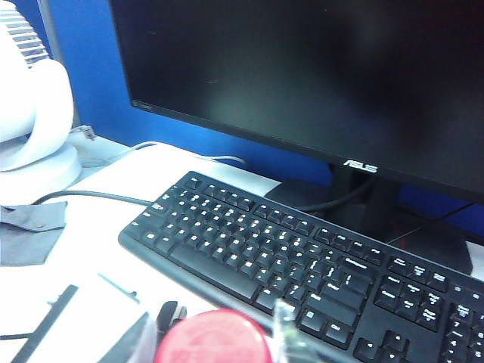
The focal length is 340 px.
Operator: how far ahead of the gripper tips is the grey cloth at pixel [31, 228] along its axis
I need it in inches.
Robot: 10.5 inches.
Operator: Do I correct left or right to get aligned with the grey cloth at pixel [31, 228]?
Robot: Left.
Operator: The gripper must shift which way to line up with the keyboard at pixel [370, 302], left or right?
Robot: Right.
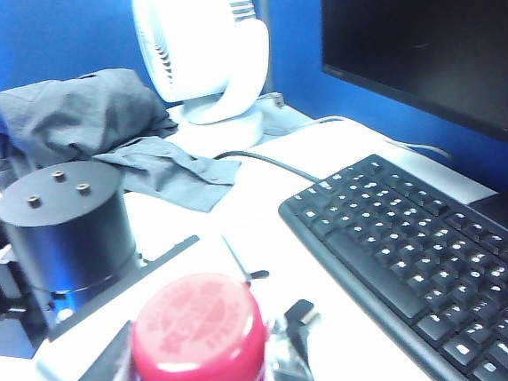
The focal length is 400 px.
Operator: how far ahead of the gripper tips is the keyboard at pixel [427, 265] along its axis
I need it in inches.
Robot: 7.9 inches.
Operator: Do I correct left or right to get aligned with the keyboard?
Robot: Right.
